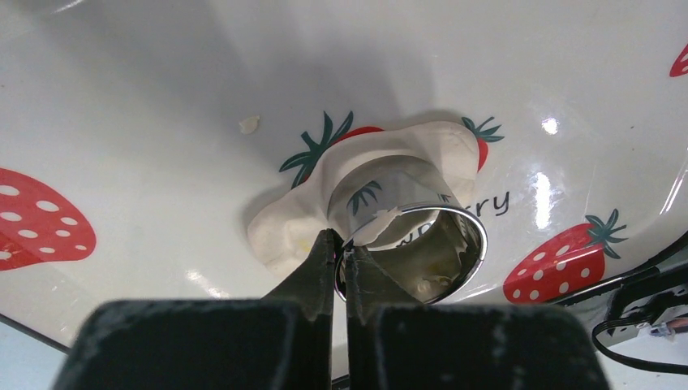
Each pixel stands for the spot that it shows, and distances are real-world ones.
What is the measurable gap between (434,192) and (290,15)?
3.04 inches

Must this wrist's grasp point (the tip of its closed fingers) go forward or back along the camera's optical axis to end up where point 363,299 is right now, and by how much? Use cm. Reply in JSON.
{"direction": "back", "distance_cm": 7.1}

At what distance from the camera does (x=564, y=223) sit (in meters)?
0.21

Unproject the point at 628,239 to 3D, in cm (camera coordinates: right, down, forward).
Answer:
(19.1, 3.0, 23.4)

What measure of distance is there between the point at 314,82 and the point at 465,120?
0.07 m

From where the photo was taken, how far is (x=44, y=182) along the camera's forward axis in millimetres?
125

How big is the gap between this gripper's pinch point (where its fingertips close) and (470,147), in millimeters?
68

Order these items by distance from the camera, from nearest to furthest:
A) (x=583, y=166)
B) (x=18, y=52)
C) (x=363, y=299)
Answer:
(x=363, y=299)
(x=18, y=52)
(x=583, y=166)

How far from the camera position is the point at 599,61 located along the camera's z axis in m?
0.14

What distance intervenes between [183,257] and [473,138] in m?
0.14

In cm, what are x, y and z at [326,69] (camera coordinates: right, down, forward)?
(-0.7, -4.4, 12.2)

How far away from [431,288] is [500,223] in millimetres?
73

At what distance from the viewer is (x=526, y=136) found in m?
0.16

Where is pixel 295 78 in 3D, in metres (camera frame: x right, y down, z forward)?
(-0.018, -0.041, 0.121)

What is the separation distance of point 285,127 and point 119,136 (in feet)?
0.19

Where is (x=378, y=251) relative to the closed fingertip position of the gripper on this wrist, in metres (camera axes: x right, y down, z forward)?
(0.017, 0.008, 0.018)

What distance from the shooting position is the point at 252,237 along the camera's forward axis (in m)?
0.16

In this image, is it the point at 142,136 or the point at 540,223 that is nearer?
the point at 142,136

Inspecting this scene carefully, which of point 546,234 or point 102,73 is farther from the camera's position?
point 546,234

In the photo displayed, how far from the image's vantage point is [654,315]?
306 mm

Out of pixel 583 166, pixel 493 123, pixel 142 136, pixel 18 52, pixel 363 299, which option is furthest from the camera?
pixel 583 166

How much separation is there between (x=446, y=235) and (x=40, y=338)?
19.4 centimetres

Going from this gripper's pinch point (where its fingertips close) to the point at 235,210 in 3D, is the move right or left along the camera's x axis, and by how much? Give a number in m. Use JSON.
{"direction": "left", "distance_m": 0.046}

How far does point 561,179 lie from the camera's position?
183 mm

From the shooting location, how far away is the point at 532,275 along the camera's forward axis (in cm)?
23.6

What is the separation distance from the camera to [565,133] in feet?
0.54

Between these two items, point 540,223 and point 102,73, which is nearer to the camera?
point 102,73
